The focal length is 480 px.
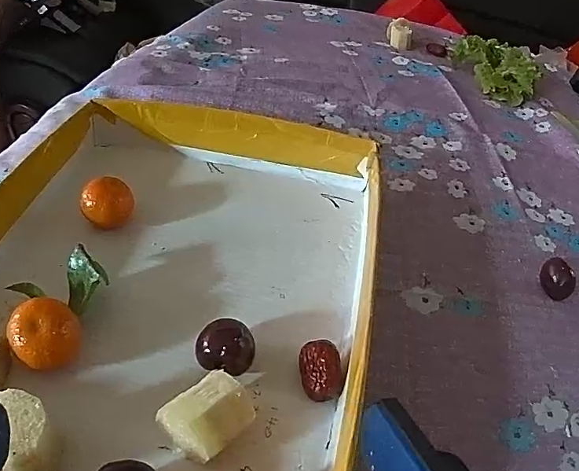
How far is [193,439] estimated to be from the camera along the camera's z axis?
0.18 meters

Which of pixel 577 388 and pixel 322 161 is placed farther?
pixel 322 161

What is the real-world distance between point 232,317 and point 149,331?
0.148ft

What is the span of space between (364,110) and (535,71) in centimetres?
29.9

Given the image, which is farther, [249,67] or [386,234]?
[249,67]

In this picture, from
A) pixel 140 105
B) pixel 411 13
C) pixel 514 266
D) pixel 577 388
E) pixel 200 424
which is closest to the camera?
pixel 200 424

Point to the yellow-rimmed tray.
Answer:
(357,290)

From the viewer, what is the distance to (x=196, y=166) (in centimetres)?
35.8

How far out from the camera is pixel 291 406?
22.1cm

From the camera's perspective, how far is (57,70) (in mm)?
1152

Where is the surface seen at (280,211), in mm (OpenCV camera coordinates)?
(-6, -16, 329)

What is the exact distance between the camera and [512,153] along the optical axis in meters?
0.43

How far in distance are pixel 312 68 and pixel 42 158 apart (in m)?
0.34

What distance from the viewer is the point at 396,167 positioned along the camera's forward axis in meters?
0.39

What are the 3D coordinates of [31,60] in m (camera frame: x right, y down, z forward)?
(-0.689, -0.503, 1.142)

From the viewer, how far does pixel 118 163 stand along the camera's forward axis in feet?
1.14

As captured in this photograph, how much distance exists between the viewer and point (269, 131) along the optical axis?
350mm

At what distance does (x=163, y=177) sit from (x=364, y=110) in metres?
0.21
